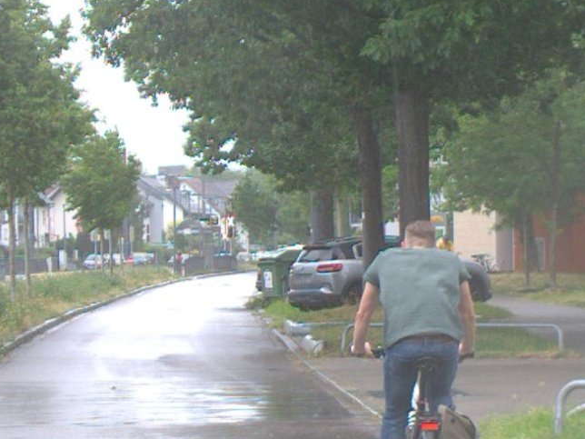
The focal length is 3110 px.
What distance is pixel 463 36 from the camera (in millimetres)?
42095

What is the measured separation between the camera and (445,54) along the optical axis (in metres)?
41.7

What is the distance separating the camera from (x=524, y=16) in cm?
4197

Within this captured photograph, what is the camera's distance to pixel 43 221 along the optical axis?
66737 millimetres

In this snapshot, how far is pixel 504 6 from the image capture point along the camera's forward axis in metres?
41.4

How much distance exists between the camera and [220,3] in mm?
53399
